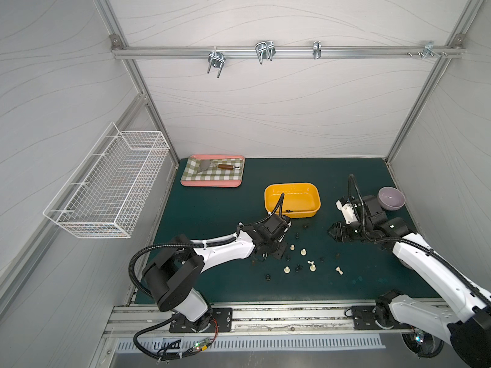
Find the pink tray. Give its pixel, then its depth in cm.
(200, 183), 112.9 cm
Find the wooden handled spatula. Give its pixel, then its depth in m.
(204, 164), 1.207 m
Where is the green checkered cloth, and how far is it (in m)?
(213, 172), 1.173 m
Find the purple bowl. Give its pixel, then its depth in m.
(389, 198), 1.049 m
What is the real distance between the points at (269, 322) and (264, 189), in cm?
51.7
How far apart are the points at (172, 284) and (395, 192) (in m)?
0.970
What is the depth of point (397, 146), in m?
1.175
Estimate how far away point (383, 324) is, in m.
0.688
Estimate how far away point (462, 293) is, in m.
0.428
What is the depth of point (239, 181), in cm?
113.2
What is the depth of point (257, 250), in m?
0.629
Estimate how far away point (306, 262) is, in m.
0.879
